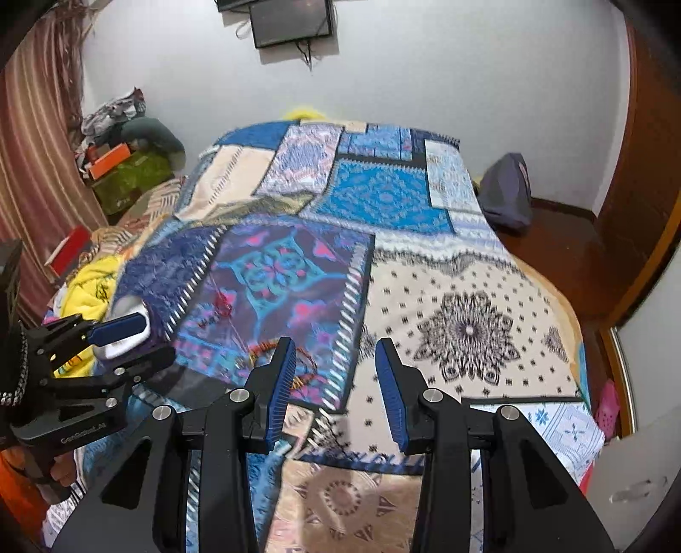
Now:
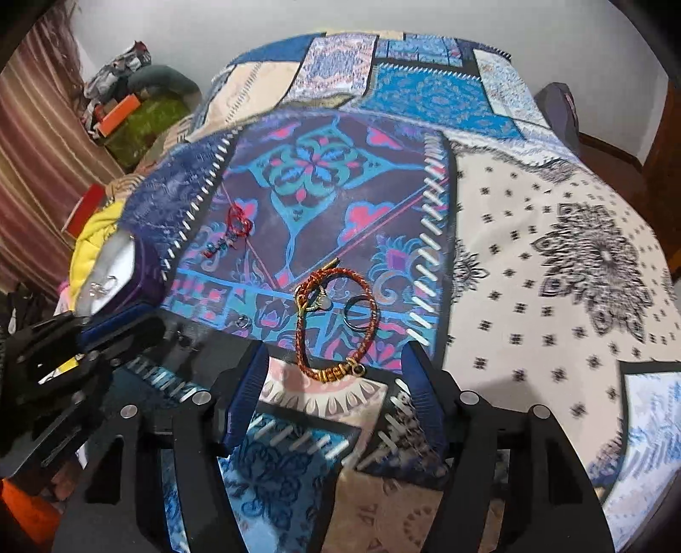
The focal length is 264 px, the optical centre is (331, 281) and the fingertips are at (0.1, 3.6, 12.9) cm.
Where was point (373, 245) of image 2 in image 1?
[309, 328]
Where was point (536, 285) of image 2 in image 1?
[412, 352]
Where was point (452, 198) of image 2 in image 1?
[363, 298]
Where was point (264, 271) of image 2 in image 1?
[240, 341]
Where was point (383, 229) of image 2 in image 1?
[316, 318]
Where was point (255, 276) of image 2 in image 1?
[234, 343]
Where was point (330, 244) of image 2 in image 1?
[282, 327]
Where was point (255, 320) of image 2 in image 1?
[234, 371]
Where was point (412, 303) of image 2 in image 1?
[331, 364]
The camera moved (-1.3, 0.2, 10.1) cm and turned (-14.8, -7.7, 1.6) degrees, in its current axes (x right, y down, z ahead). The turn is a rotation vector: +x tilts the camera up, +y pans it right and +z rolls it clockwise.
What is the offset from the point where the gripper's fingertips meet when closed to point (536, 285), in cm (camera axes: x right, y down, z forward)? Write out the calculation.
Match in image 1: (412, 352)
Lens distortion: too large to triangulate
Depth by eye: about 11.3 cm
Right of the camera: about 11.3 cm
Down from the camera: about 0.2 cm
Offset = (right, down, depth) - fingertips = (11.3, 0.2, 11.3) - (0.1, 3.6, 12.9) = (11.2, -3.4, -1.6) cm
Would the fingertips close on that exact spot? no
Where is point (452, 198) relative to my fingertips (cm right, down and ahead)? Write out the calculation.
Match in image 1: (363, 298)
Lens distortion: too large to triangulate
Depth by eye: about 15.6 cm
Right of the camera: about 8.0 cm
Down from the camera: about -5.5 cm
Offset = (right, down, depth) - fingertips = (8.0, -5.5, 15.6) - (0.1, 3.6, 12.9) = (7.9, -9.1, 2.7) cm
Would the fingertips close on that exact spot? no
